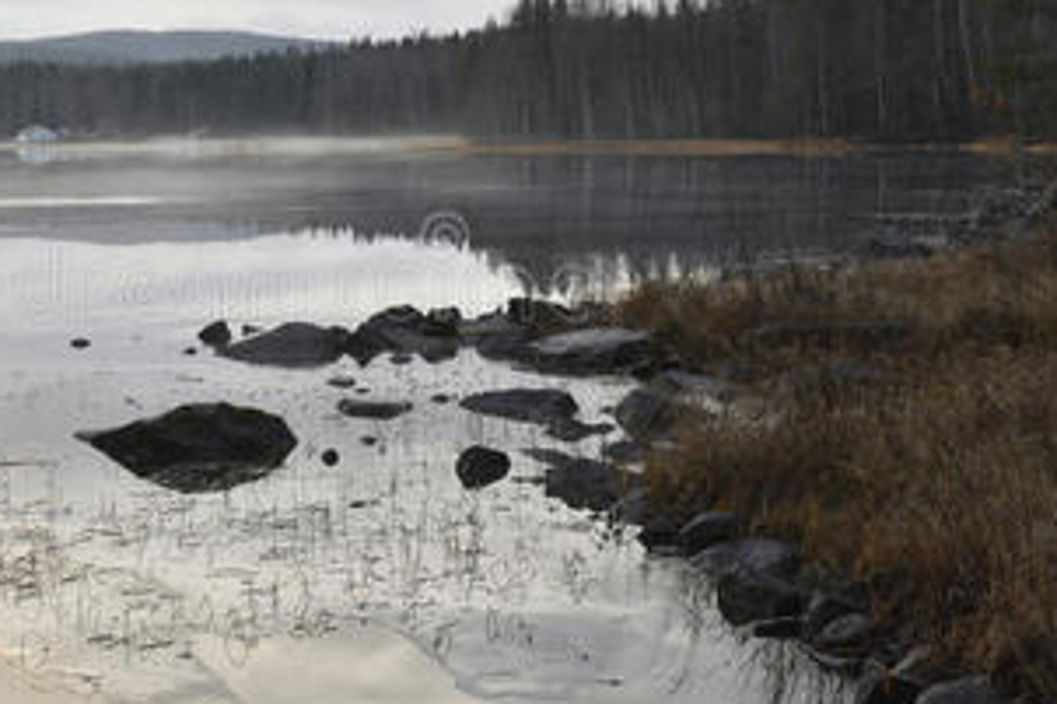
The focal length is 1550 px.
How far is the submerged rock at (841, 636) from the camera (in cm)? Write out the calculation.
Endpoints: (812, 638), (870, 638)
Real span ≈ 36.7 cm
Span in the image = 870 - 812 = 58 px
Distance = focal length · real span / span in the image = 1550 · 36.7 / 58 = 980.8 cm
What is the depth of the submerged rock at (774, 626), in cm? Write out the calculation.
Endpoints: (745, 629), (803, 625)
Real span ≈ 38.9 cm
Span in the image = √((803 - 745)² + (629 - 625)²) = 58 px
Distance = focal length · real span / span in the image = 1550 · 38.9 / 58 = 1039.6 cm
